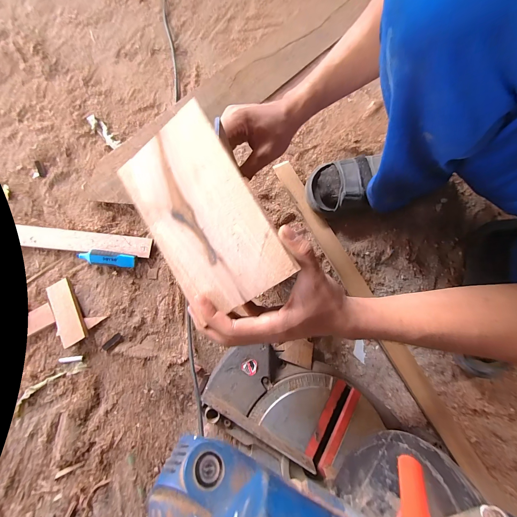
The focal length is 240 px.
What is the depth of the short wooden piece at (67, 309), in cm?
41.3
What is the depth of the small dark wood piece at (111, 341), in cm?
41.3
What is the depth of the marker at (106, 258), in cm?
43.5
